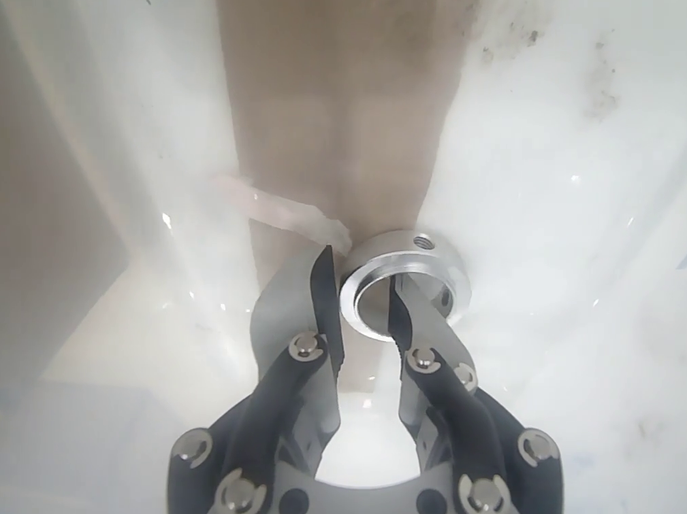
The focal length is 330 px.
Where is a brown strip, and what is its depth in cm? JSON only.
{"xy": [345, 24], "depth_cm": 7.9}
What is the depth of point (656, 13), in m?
0.07
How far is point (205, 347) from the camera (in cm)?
17.3
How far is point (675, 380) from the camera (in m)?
0.17
